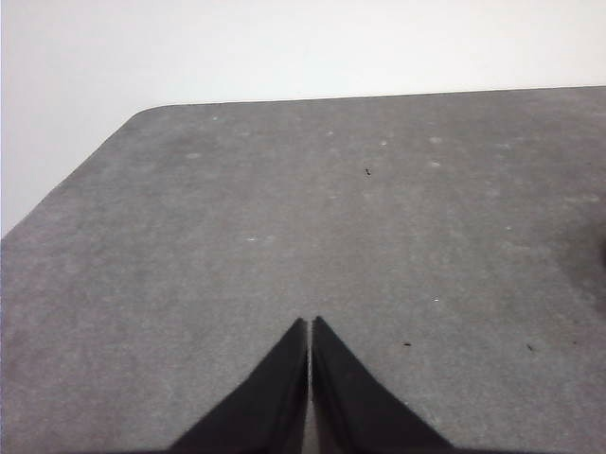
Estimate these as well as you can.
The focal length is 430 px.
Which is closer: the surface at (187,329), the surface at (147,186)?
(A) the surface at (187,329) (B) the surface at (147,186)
(A) the surface at (187,329)
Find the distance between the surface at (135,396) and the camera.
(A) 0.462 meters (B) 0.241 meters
(B) 0.241 meters
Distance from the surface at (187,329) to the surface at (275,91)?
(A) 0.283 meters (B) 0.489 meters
(B) 0.489 meters
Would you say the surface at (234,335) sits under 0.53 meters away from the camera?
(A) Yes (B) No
(A) Yes
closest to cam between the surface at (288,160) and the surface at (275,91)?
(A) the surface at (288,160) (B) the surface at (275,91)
(A) the surface at (288,160)
